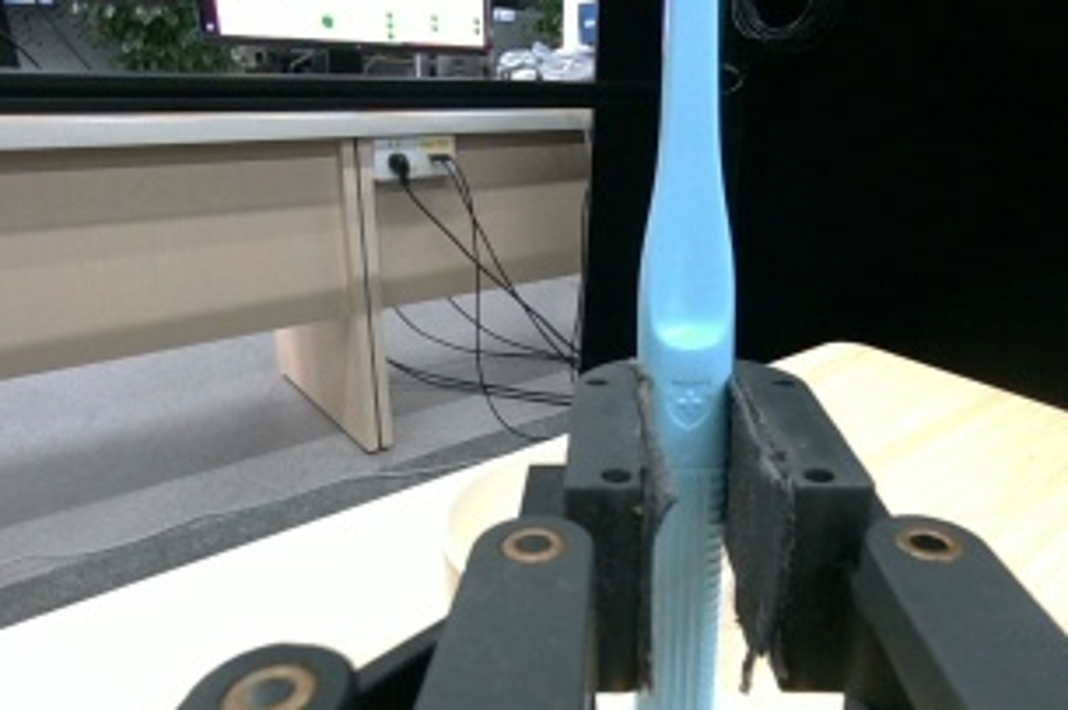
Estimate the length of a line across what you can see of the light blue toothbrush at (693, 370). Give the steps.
Real span ≈ 1.2 cm
Edges: (644, 369), (731, 371)
Span in the image = √((731 - 644)² + (371 - 369)²) = 87 px
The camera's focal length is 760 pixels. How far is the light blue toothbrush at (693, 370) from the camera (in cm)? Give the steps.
Distance = focal length × real span / span in the image = 760 × 1.2 / 87 = 10.5 cm
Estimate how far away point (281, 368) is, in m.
1.961
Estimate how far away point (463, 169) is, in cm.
149.0
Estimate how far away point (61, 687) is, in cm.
24.8
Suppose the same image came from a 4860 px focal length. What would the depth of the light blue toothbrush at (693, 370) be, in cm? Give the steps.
Distance = focal length × real span / span in the image = 4860 × 1.2 / 87 = 67.0 cm
